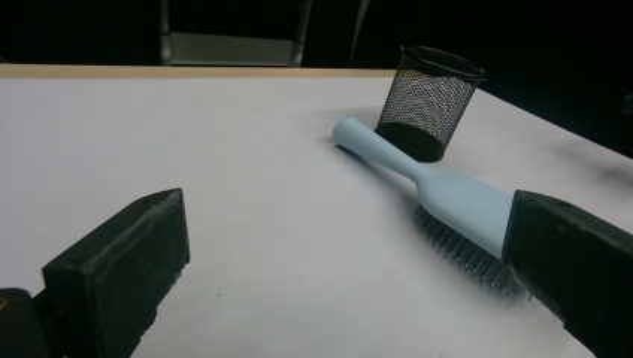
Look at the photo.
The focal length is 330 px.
closer to camera (the spot at x=106, y=52 vs the spot at x=405, y=340) = the spot at x=405, y=340
distance camera to the spot at x=61, y=206 = 193 mm
lens-to-spot at x=117, y=117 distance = 285 mm
farther target (the spot at x=550, y=296, the spot at x=167, y=39) = the spot at x=167, y=39
